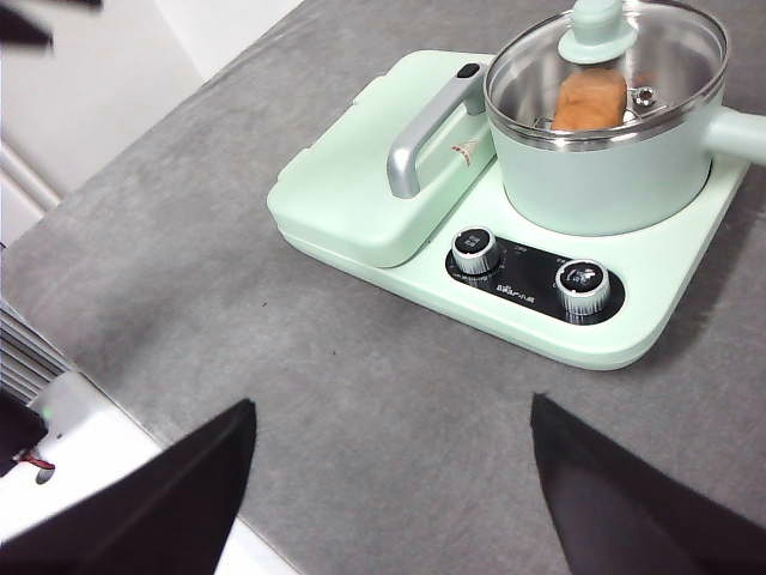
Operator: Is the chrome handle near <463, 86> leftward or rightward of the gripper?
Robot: Right.
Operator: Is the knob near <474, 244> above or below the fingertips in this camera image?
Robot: Above.
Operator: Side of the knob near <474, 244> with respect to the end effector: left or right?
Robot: Right.
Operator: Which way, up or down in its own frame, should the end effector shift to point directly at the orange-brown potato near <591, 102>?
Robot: Up.
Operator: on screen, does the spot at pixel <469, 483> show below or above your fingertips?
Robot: Below.
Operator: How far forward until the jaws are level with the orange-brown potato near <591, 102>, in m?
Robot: 0.27 m.
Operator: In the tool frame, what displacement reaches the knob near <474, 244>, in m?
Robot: Right 0.06 m, down 0.04 m, forward 0.28 m.
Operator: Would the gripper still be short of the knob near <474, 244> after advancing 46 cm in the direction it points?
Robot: Nope.
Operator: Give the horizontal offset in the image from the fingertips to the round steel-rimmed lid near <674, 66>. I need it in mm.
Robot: Right 197 mm.
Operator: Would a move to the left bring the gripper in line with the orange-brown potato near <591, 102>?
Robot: Nope.
